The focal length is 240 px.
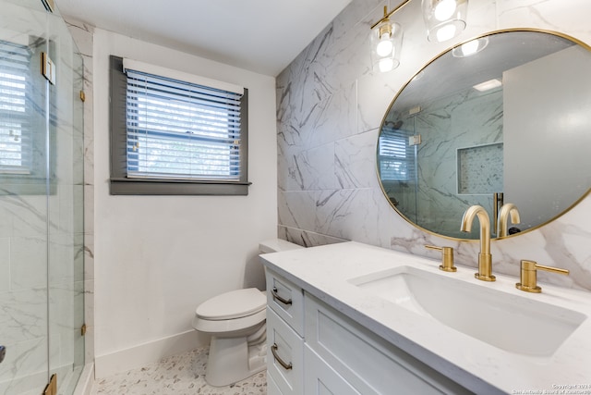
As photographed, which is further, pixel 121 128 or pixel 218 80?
pixel 218 80

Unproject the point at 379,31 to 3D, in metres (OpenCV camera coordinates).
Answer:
(0.36, -0.72, 1.03)

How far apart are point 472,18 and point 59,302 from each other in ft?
7.42

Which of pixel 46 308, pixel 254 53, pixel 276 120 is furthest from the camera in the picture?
pixel 276 120

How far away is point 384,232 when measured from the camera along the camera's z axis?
1178 mm

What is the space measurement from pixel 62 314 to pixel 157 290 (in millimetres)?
491

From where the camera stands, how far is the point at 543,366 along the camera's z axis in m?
0.35

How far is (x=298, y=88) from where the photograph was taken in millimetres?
1860

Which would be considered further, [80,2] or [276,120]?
[276,120]

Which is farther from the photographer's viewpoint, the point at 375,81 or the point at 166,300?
the point at 166,300

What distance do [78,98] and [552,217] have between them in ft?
7.55

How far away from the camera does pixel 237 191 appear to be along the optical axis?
1.95 meters

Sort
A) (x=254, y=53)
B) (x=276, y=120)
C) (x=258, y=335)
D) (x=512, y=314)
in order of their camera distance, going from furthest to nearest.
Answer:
(x=276, y=120) → (x=254, y=53) → (x=258, y=335) → (x=512, y=314)

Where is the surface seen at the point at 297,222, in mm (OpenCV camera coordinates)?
(18, 198, 1875)

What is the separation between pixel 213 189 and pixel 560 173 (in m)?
1.83

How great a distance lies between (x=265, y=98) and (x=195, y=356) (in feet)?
6.97

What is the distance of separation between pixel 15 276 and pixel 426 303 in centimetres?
180

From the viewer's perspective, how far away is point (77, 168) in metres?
1.42

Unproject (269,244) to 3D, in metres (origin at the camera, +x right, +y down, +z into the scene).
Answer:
(-0.21, 0.37, 1.87)

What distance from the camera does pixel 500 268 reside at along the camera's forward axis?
0.78 m

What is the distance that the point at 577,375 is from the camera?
0.34 m

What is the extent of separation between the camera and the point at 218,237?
188cm

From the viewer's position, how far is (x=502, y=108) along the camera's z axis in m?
0.77
